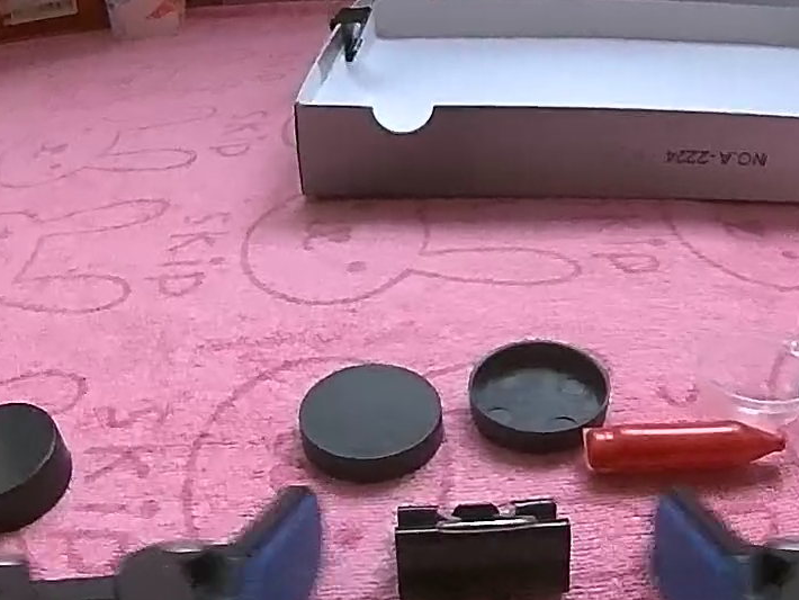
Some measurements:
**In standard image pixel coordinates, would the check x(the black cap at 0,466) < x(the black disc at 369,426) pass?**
yes

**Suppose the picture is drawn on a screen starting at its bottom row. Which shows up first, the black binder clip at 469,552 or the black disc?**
the black binder clip

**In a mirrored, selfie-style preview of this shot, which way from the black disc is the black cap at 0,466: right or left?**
right

